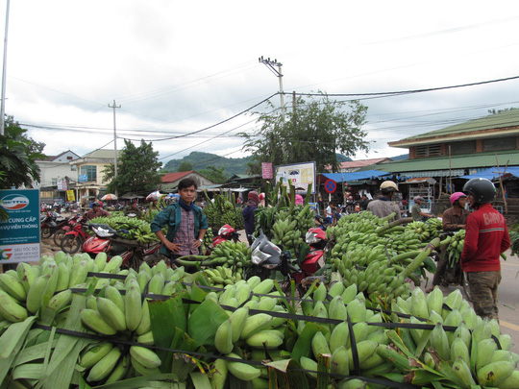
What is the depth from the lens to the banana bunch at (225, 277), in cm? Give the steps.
Edges: (208, 279), (241, 272)
True size across the view ≈ 26.4 cm
Size in pixels = √((241 - 208)² + (279 - 272)²) = 34 px
Focal length ≈ 330 px
Distance = focal length × true size / size in pixels = 330 × 26.4 / 34 = 256.2 cm
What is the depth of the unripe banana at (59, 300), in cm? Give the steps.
Edges: (48, 307), (71, 291)
True size across the view ≈ 11.8 cm
Size in pixels = √((71 - 48)² + (307 - 291)²) = 28 px
Distance = focal length × true size / size in pixels = 330 × 11.8 / 28 = 139.1 cm
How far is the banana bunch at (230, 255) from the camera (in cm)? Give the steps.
Edges: (210, 253), (250, 255)
True size across the view ≈ 34.7 cm
Size in pixels = √((250 - 210)² + (255 - 253)²) = 40 px
Distance = focal length × true size / size in pixels = 330 × 34.7 / 40 = 286.3 cm
